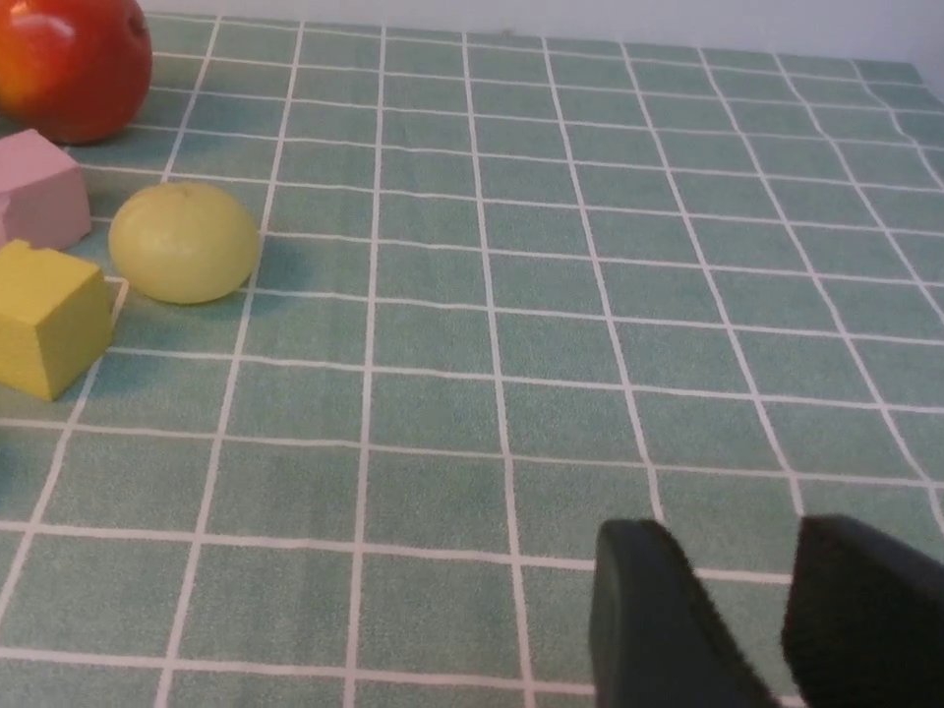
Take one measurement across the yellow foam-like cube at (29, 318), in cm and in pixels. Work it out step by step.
Actual size: about 4.8 cm
Opposite edges: (7, 384), (53, 249)
Size in the image = sqrt((53 - 7)^2 + (384 - 249)^2) = 143 px
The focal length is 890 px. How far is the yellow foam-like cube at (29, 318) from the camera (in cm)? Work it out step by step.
Depth = focal length * actual size / size in the image = 890 * 4.8 / 143 = 29.9 cm
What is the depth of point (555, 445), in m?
0.305
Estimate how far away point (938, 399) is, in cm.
33.8
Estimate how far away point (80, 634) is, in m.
0.241
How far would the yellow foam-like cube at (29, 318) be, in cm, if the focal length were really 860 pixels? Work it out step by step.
Depth = focal length * actual size / size in the image = 860 * 4.8 / 143 = 28.9 cm
